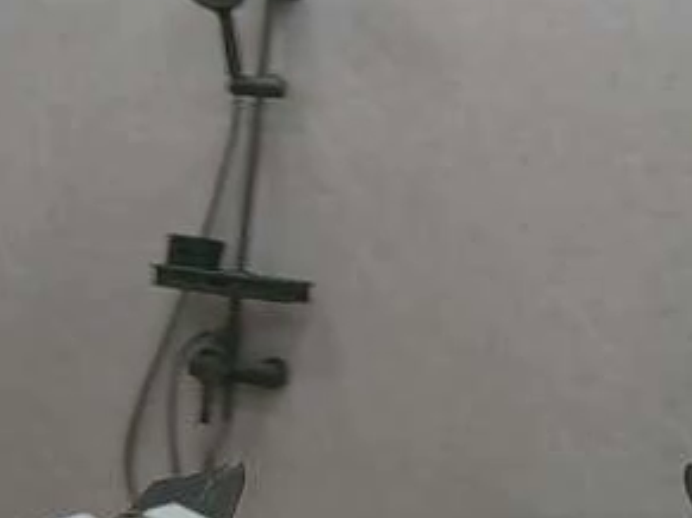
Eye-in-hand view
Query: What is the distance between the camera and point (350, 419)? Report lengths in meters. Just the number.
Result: 1.71
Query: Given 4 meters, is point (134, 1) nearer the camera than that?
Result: yes
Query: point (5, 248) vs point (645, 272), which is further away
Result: point (5, 248)
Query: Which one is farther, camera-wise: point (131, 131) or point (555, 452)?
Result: point (131, 131)
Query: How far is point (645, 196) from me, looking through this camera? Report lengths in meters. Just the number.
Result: 1.55
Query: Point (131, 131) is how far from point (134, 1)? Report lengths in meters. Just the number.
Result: 0.26
